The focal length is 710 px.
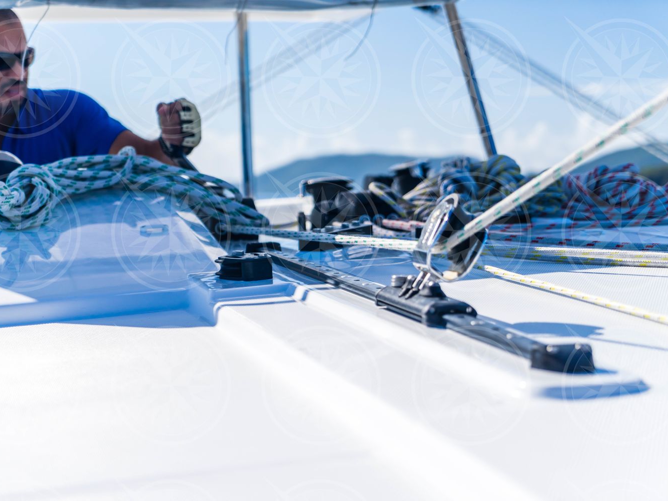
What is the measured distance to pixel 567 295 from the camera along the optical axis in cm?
99

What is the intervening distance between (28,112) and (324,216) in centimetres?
102

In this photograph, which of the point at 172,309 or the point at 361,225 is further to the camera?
the point at 361,225

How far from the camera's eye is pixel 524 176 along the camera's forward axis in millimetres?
2120

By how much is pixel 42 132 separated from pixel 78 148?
0.49 ft

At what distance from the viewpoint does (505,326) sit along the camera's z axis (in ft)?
2.89

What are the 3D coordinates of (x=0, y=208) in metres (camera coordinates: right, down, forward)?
(-0.67, -0.08, 1.42)

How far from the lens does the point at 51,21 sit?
263 cm

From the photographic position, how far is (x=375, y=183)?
79.1 inches

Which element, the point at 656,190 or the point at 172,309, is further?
the point at 656,190

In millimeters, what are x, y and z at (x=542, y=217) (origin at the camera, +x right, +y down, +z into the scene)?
(600, -95, 2068)

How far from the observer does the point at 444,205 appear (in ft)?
2.87

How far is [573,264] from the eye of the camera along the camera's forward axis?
135 cm

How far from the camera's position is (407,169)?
8.17 ft

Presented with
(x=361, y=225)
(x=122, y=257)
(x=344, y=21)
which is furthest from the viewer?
(x=344, y=21)

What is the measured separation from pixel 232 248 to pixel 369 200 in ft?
1.38

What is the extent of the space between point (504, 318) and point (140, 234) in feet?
2.73

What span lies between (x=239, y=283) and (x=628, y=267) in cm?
69

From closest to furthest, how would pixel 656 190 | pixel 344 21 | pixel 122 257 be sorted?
pixel 122 257 < pixel 656 190 < pixel 344 21

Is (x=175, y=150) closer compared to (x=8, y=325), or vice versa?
(x=8, y=325)

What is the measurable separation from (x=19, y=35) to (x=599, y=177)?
6.01ft

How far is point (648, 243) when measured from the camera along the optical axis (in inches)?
59.3

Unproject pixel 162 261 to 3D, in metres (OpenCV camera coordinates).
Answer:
(-0.33, 0.02, 1.36)
